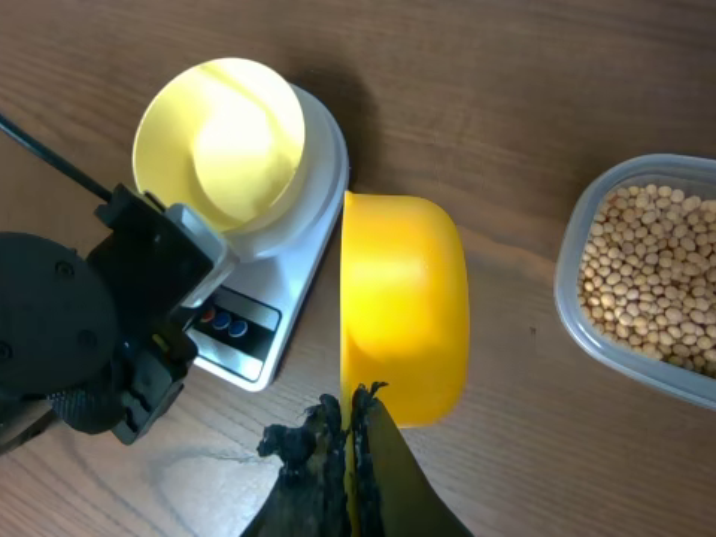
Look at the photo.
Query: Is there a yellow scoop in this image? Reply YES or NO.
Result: YES
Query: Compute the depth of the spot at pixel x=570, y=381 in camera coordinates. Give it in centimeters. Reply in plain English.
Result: The spot at pixel x=570, y=381 sits 31.8 cm from the camera.
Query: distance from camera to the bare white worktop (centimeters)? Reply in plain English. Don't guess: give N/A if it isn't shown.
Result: N/A
